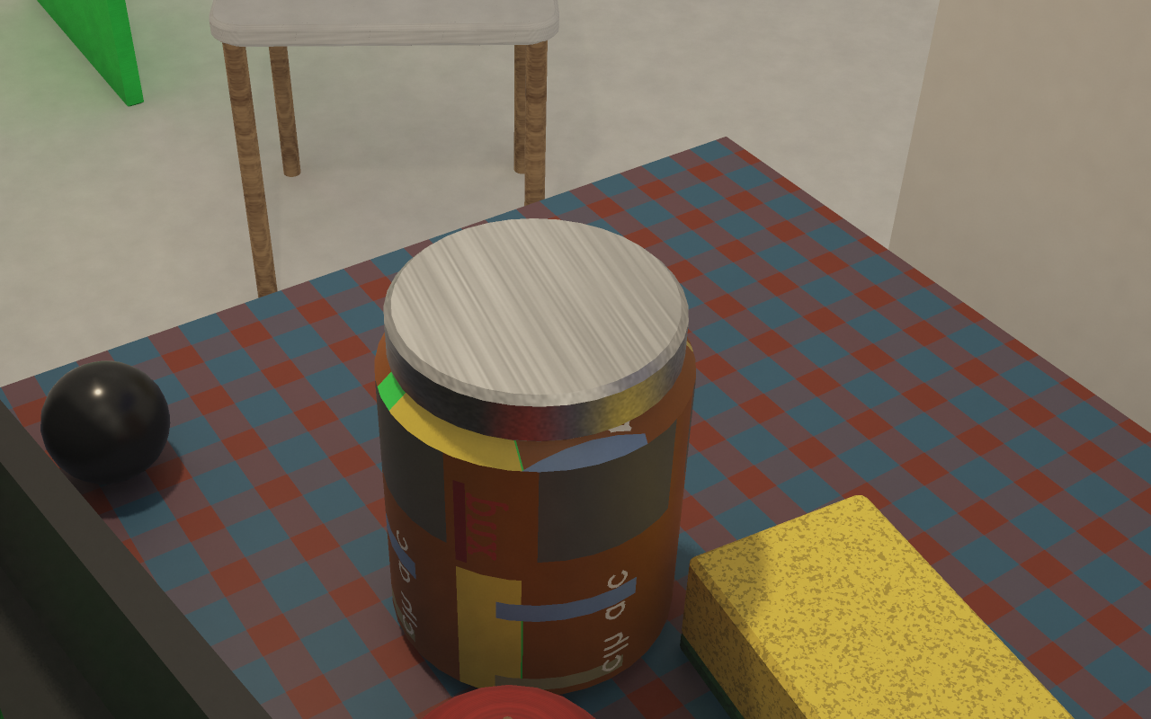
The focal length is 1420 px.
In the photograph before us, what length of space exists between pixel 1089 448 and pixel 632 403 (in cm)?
22.3

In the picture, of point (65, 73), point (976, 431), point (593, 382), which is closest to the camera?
point (593, 382)

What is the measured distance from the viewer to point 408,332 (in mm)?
350

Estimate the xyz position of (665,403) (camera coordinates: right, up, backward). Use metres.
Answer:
(0.023, -0.011, -0.357)

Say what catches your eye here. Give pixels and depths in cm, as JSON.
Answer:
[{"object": "ball", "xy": [105, 422], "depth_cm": 44.0}]

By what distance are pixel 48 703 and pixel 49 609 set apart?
0.084 feet

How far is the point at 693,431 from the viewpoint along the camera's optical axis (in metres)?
0.493

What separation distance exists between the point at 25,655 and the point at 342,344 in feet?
0.540

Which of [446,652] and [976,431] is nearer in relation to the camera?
[446,652]

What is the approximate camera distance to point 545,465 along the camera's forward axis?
1.123ft

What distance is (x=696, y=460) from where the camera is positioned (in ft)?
1.582

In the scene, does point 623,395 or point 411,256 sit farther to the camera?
point 411,256

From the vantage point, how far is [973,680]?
365 mm

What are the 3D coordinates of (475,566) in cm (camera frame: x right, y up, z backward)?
(-2.6, -5.4, -36.7)

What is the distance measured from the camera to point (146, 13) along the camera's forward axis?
109.18 inches

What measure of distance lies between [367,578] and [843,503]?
0.480 feet

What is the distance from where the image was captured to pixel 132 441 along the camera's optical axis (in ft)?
1.460

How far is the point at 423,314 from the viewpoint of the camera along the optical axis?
1.168ft
